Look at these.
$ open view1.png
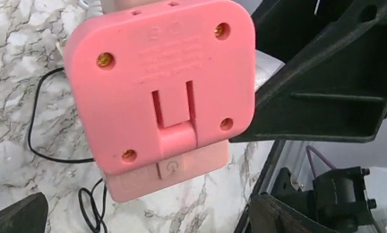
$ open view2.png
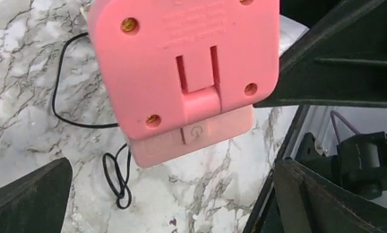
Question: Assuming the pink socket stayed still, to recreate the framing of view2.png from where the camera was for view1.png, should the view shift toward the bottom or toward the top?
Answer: Toward the bottom.

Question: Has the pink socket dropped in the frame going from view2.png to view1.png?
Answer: Yes.

